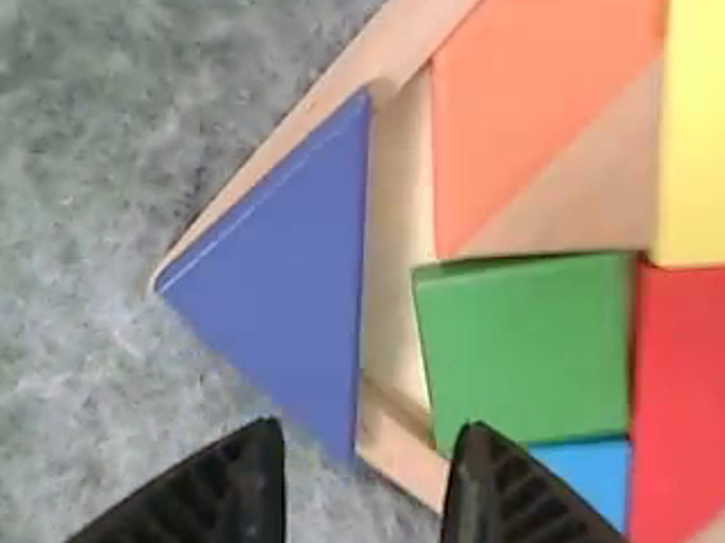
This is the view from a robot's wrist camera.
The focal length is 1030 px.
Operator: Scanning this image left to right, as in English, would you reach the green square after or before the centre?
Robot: After
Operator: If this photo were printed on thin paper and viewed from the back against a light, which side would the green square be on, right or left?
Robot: Left
